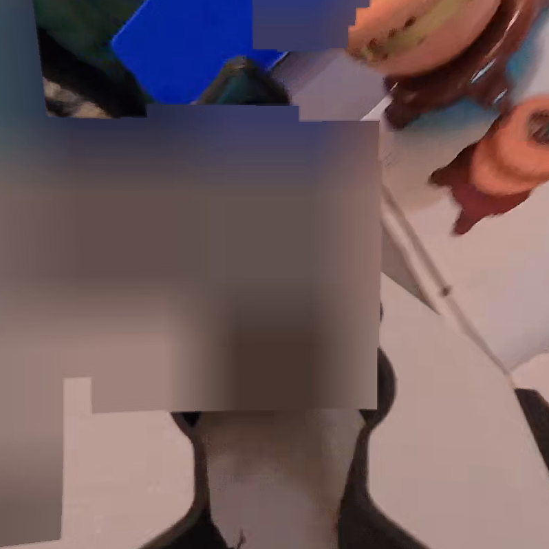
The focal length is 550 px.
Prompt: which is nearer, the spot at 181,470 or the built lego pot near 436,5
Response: the spot at 181,470

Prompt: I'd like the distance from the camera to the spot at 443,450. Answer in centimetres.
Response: 7.8 cm

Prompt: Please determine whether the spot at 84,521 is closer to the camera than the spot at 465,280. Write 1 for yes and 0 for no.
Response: 1

